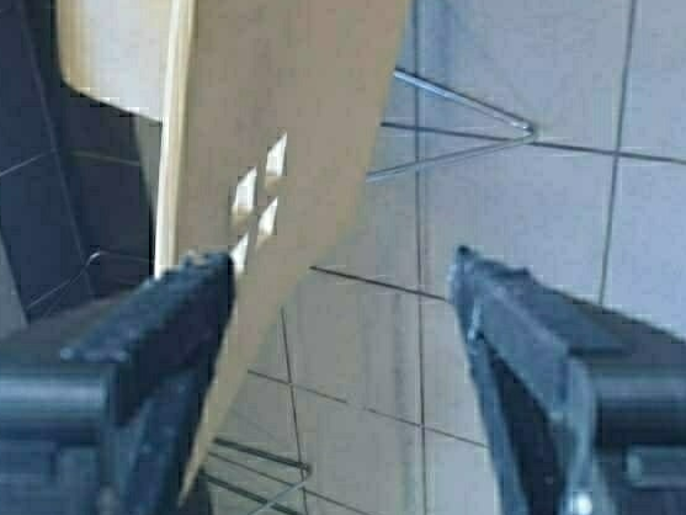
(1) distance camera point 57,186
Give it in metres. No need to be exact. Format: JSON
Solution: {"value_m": 1.6}
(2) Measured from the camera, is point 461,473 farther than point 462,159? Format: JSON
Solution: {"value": true}
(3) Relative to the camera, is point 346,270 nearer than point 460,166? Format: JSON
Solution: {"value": false}
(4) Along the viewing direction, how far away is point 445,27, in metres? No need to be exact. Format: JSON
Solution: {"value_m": 1.1}
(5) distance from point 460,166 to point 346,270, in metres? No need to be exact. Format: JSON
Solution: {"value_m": 0.3}
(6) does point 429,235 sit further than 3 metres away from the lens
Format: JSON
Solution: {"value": false}
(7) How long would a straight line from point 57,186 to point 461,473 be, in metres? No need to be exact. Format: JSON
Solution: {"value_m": 1.0}
